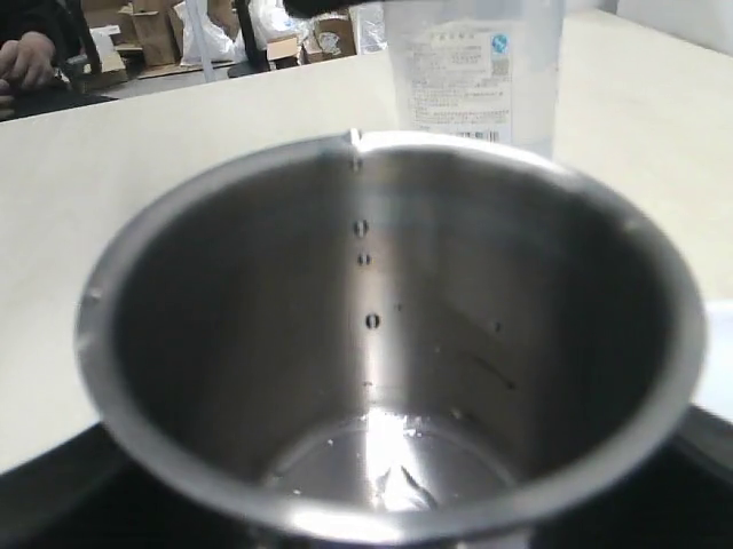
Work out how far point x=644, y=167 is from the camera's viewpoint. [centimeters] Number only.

34

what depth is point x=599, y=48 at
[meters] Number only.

0.53

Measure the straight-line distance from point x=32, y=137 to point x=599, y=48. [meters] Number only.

0.52

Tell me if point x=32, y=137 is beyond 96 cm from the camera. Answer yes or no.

no

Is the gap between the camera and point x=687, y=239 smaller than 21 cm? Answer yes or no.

no

